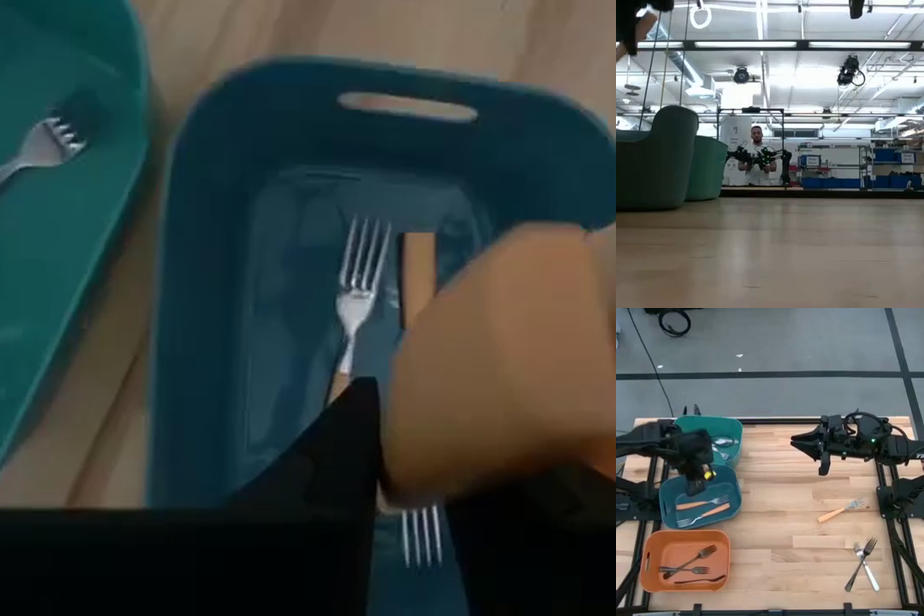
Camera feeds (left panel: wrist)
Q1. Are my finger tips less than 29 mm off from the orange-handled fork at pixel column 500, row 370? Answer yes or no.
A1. no

